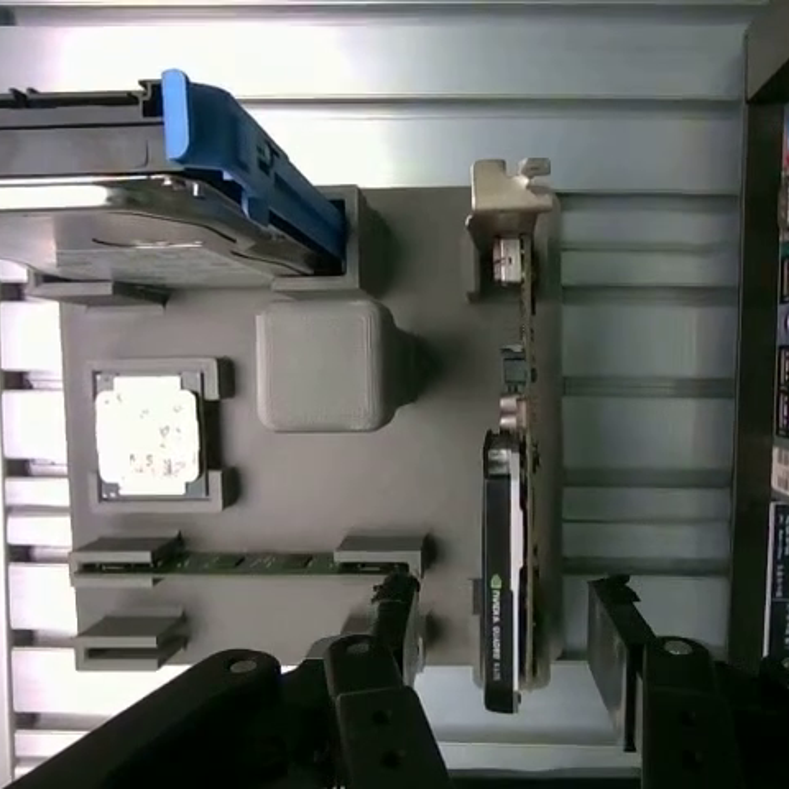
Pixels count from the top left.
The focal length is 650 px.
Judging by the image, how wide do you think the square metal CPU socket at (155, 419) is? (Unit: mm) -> 48mm
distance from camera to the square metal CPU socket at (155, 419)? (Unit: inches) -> 10.6in
